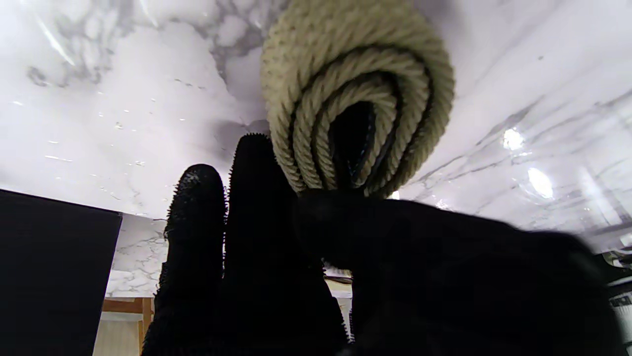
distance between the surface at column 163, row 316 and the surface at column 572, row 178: 31cm
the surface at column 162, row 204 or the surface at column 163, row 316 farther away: The surface at column 162, row 204
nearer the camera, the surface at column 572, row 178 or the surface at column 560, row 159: The surface at column 560, row 159
